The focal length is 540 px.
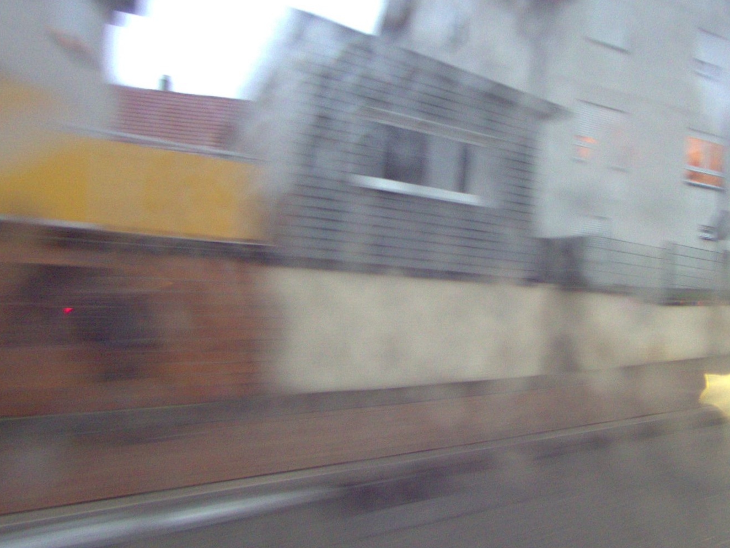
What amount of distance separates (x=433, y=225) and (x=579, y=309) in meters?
3.26

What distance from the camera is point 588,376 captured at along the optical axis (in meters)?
8.48

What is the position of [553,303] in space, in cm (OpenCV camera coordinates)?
(340, 51, 946)

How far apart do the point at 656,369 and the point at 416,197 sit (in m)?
4.99

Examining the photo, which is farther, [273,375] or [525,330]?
[525,330]

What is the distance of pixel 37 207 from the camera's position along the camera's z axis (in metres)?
5.82

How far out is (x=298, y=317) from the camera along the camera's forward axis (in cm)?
666

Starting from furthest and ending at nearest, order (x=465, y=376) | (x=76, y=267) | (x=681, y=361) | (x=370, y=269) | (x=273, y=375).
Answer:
(x=681, y=361), (x=465, y=376), (x=370, y=269), (x=273, y=375), (x=76, y=267)

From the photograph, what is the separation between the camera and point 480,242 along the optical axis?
7782 millimetres

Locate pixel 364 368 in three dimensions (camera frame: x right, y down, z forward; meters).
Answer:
(0.00, 1.17, 6.99)

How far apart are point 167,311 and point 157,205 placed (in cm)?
192

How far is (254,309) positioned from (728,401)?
5974mm

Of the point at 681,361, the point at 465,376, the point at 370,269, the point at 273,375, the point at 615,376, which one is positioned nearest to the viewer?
the point at 273,375

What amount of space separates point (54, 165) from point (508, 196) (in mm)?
5612

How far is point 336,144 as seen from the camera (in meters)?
6.93

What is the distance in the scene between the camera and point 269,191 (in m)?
8.19

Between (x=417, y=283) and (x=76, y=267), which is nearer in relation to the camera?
(x=76, y=267)

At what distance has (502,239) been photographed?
7897mm

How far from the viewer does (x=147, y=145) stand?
20.3 feet

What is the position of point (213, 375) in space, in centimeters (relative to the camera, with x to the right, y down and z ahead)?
(-166, 108, 622)

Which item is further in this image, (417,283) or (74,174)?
(417,283)

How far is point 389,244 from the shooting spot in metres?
7.19

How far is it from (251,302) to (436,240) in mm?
2625
